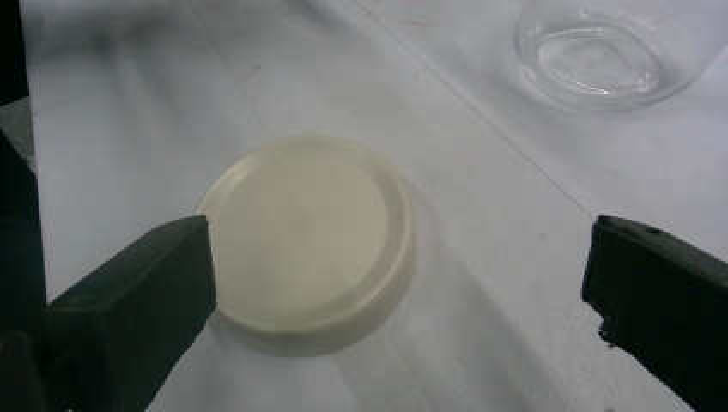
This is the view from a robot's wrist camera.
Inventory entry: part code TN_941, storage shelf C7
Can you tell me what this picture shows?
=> A robot gripper's two dark jaws are open above a white surface holding a round cream-coloured disc, with a clear container near the top right.
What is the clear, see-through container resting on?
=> A white surface
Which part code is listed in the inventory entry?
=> TN_941
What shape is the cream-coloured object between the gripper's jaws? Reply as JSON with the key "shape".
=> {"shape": "round"}
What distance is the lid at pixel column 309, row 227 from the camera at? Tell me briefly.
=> 13.2cm, roughly.
